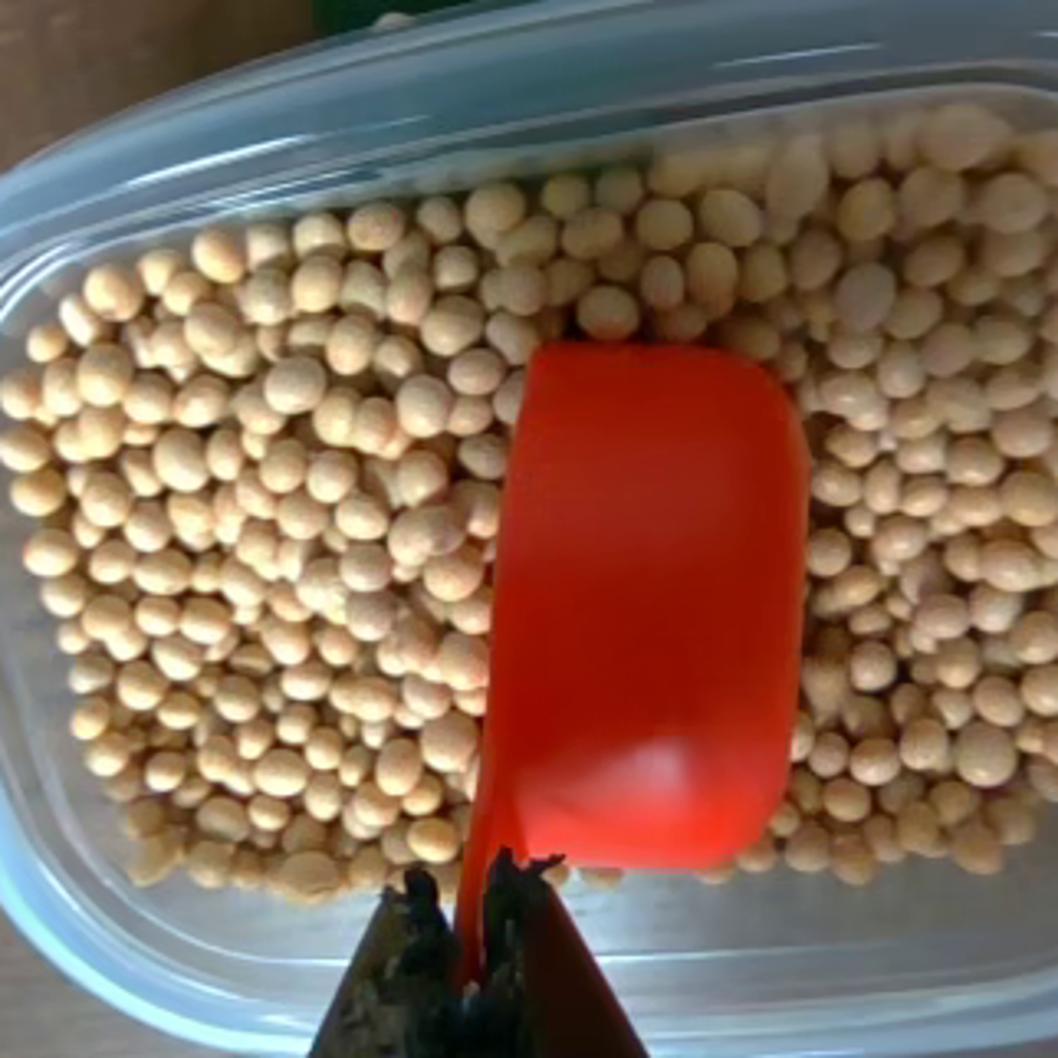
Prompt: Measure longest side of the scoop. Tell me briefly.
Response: Around 55mm long.

